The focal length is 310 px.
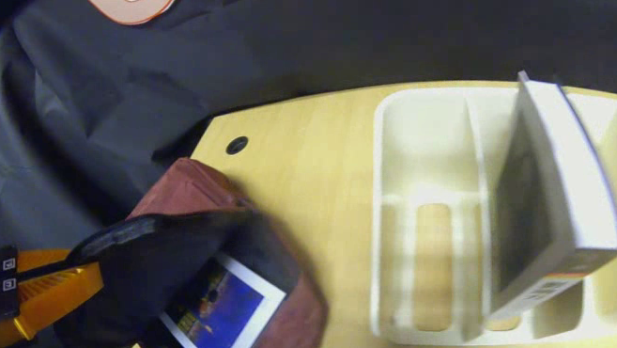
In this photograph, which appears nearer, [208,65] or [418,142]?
[418,142]

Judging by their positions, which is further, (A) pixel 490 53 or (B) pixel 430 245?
(A) pixel 490 53

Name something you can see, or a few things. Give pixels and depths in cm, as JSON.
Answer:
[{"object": "single bookshelf", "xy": [414, 213], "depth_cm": 36.1}]

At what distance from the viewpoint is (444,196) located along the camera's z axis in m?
0.356

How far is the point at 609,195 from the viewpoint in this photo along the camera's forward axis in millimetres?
97

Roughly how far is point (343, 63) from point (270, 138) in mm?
198

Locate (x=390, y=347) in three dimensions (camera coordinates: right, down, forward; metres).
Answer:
(0.087, 0.210, 0.277)

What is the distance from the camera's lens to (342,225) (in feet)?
1.310

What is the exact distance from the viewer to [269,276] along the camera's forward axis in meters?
0.345

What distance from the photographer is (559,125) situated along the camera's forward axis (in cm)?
13.3

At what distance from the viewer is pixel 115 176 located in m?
0.575

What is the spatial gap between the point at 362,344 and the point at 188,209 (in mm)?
306

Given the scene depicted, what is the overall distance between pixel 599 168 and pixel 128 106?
64.6 centimetres

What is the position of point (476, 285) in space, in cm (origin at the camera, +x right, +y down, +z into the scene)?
(18.3, 12.8, 27.9)

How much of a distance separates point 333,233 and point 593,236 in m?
0.326

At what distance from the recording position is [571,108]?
0.137 metres

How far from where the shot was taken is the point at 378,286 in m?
0.215

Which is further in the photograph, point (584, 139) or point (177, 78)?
point (177, 78)
